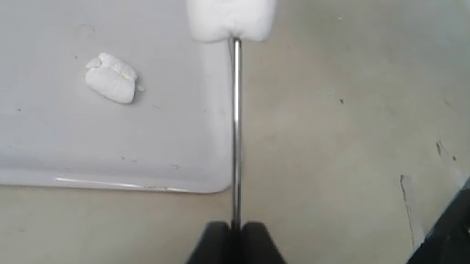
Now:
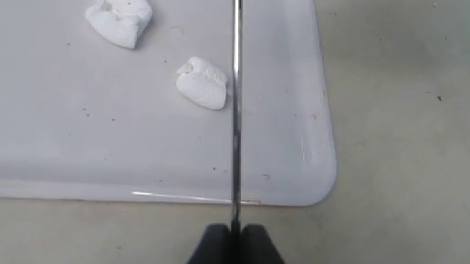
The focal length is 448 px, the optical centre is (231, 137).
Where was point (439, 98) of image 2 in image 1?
[341, 101]
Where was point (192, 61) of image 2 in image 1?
[101, 56]
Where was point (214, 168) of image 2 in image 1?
[122, 158]
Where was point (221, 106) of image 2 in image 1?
[129, 99]
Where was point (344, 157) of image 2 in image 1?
[251, 150]
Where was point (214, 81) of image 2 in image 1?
[123, 76]
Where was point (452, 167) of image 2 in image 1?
[351, 162]
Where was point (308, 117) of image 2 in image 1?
[217, 114]
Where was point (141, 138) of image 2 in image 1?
[49, 128]
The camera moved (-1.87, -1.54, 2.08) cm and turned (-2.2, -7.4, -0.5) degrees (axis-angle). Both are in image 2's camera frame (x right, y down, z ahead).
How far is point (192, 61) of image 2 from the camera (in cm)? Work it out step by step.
Match in image 1: (101, 56)
Lens distortion: small
Corrected for the turn = (101, 56) rotated by (2.2, 7.4, 0.5) degrees = (162, 40)
Parallax in x = 162 - 192 = -30 px
Pixels from centre = 162 - 231 = -69 px
Depth = (focal length * move right - pixels from centre * move ahead) / parallax = (448 * (-1.87) - (-69) * 2.08) / (-30) = (-837.76 - (-143.52)) / (-30) = -694.24 / (-30) = 23.1 cm
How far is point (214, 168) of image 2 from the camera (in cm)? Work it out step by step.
Match in image 1: (122, 158)
Lens distortion: small
Corrected for the turn = (122, 158) rotated by (2.2, 7.4, 0.5) degrees = (182, 140)
Parallax in x = 182 - 214 = -32 px
Pixels from centre = 182 - 231 = -49 px
Depth = (focal length * move right - pixels from centre * move ahead) / parallax = (448 * (-1.87) - (-49) * 2.08) / (-32) = (-837.76 - (-101.92)) / (-32) = -735.84 / (-32) = 23.0 cm
